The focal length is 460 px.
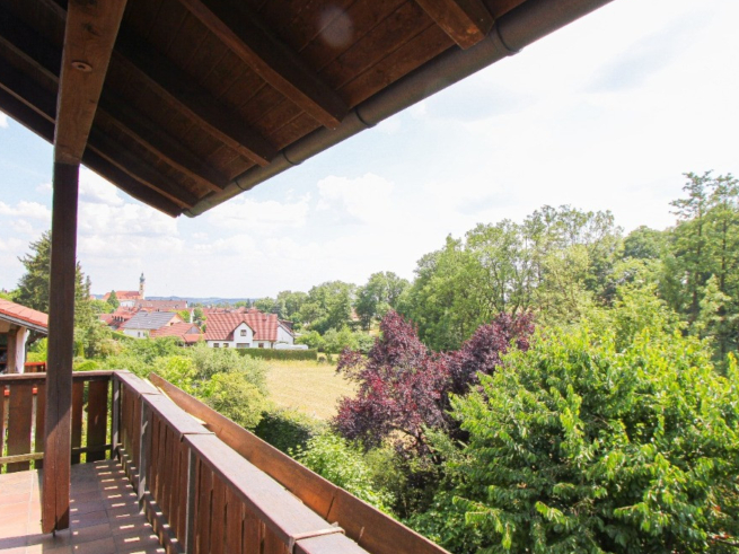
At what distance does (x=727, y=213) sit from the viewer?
19467mm

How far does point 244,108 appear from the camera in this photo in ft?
7.23

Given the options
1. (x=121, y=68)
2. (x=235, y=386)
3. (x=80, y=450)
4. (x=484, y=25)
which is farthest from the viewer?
(x=235, y=386)

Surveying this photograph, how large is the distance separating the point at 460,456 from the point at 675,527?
134 inches

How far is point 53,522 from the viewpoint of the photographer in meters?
2.66

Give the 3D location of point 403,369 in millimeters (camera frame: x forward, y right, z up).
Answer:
(10048, 745, -2049)

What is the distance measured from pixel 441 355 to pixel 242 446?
28.4 feet

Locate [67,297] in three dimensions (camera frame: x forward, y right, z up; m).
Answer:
(2.70, -1.80, -0.12)

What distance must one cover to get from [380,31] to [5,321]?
1132 centimetres

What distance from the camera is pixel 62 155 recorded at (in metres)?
2.55

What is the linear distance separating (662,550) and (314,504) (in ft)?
18.7

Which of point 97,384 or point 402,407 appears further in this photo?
point 402,407

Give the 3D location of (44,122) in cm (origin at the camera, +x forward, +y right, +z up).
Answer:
(304, -216, 102)

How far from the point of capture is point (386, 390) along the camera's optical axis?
942 cm

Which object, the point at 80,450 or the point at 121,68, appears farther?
the point at 80,450

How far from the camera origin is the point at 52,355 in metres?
2.67

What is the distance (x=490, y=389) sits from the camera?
22.8 ft

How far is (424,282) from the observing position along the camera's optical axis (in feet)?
115

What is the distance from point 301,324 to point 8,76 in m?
64.9

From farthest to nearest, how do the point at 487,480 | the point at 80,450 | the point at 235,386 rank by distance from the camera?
the point at 235,386, the point at 487,480, the point at 80,450

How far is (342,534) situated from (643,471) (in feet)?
18.3

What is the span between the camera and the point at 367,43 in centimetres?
155

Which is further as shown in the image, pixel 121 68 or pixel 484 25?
pixel 121 68
